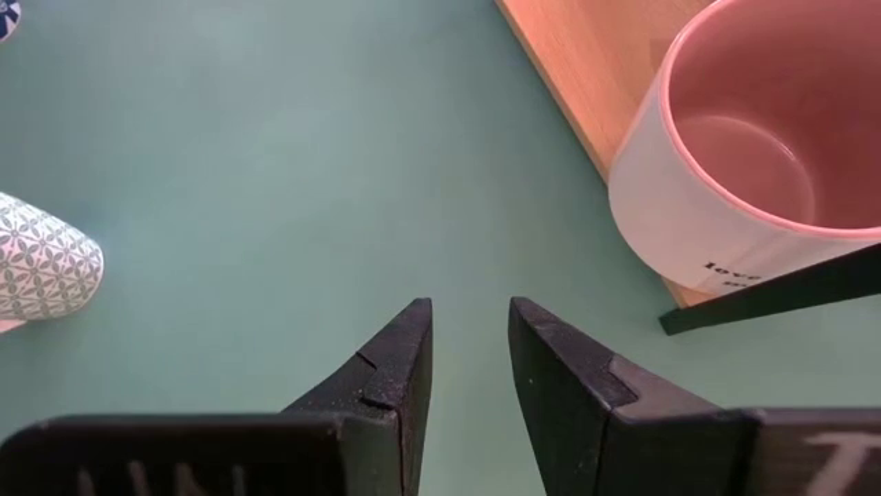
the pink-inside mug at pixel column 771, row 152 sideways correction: Right 151 millimetres
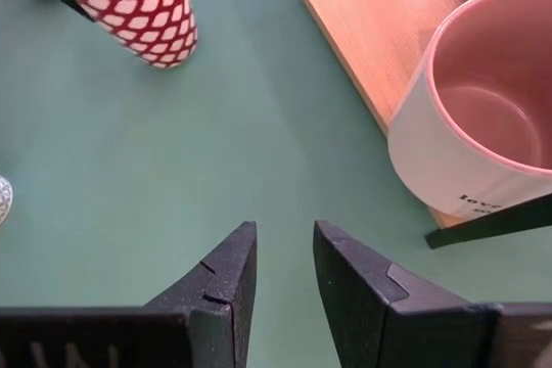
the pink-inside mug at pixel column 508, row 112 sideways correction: Right 151 millimetres
